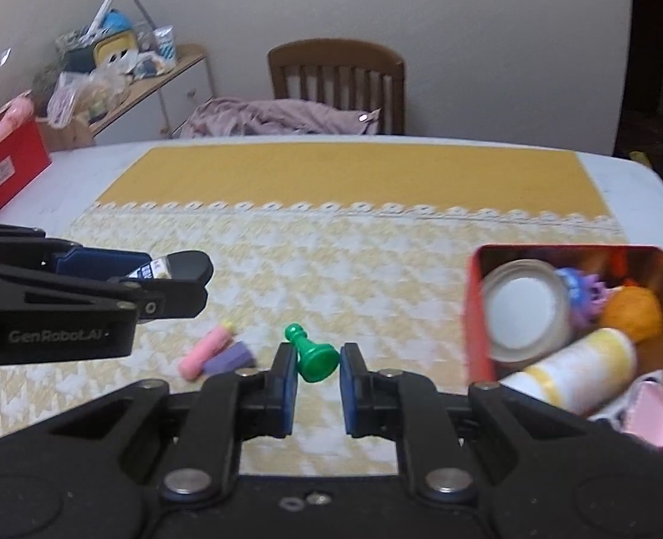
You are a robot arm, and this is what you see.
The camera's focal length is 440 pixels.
Query: Figure out whether the orange ball at (633, 313) or the pink stick at (205, 352) is nearer the camera.
Result: the orange ball
Query: farther from camera: the pink box at (656, 415) or the counter at (647, 206)?
Result: the counter
Query: please estimate depth for the white jar at (525, 313)
A rough figure will do.
Result: 29 cm
Query: Could you figure out which of the green pawn at (310, 354) and the yellow-banded bottle at (574, 368) is farther away?
Result: the yellow-banded bottle
Query: Between the point at (429, 69) and the point at (277, 137), which is nearer the lens?
Result: the point at (277, 137)
